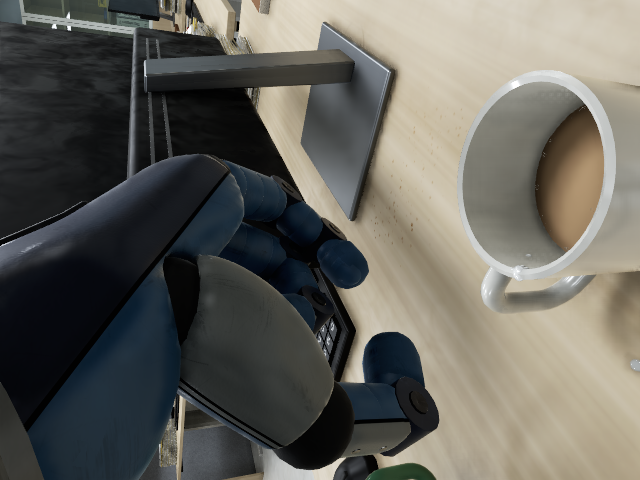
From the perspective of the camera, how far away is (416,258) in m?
0.426

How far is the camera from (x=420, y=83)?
0.417 m

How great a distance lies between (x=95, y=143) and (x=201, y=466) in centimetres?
453.6

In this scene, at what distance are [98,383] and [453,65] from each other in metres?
0.374

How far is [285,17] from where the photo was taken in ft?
2.642

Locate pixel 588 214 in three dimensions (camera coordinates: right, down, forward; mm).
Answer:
(117, -11, 206)

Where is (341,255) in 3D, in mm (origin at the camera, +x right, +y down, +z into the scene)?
(7, 5, 154)

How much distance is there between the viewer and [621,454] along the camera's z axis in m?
0.244

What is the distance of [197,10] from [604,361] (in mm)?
2137

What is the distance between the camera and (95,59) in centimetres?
59.7

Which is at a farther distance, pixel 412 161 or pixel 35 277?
pixel 412 161

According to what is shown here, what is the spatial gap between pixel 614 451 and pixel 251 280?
255 mm

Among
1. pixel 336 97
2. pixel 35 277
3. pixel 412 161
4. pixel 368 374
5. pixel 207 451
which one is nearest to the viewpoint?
pixel 35 277

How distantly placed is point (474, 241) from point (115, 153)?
0.314 meters

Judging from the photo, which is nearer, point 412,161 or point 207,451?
point 412,161

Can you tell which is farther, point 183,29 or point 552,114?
point 183,29

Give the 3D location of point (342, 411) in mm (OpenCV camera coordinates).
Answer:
(4, 34, 94)

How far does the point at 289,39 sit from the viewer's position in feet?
2.575

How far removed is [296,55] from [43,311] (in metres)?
0.521

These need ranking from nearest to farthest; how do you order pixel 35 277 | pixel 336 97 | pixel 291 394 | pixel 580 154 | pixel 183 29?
pixel 35 277, pixel 291 394, pixel 580 154, pixel 336 97, pixel 183 29

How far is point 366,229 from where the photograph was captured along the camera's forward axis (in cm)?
52.1

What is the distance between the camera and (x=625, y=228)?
15.8cm

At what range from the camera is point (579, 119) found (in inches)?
8.25
